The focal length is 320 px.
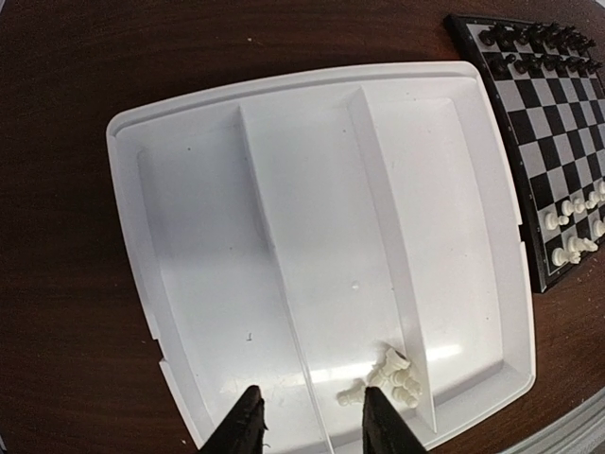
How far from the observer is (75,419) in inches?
7.09

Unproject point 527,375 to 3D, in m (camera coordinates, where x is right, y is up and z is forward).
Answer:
(0.189, -0.122, 0.217)

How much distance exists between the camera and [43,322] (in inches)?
7.04

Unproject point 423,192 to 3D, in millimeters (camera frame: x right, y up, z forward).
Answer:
(86, 34, 233)

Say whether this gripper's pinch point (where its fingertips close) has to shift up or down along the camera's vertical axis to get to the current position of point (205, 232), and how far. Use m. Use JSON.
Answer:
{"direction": "up", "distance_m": 0.056}

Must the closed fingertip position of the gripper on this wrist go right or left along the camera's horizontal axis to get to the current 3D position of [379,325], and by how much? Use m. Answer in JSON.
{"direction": "right", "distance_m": 0.049}

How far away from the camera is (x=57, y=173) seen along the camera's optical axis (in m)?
0.184

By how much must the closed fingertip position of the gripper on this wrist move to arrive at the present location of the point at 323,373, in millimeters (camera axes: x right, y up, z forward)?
(8, -46, 123)

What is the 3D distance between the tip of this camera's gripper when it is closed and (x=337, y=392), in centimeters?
14.1

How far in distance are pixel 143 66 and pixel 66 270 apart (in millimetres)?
164

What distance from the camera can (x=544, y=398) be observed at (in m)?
0.269

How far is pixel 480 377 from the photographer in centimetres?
24.4

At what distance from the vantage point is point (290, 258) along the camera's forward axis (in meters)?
0.213

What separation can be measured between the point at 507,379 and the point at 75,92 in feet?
1.447

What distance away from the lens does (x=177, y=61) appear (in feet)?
0.665

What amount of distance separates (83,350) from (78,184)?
0.402 ft

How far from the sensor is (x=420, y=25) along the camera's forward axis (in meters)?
0.243

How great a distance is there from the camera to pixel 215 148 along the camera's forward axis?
8.05 inches

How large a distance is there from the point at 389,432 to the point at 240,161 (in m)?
0.185

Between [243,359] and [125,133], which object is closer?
[125,133]

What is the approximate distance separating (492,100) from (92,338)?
38.4 centimetres

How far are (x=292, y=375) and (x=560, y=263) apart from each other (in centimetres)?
26.6

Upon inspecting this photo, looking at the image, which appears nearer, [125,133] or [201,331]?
[125,133]

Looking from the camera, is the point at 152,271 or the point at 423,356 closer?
the point at 152,271

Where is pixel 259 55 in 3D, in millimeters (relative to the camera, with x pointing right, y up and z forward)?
(-40, 138, 215)
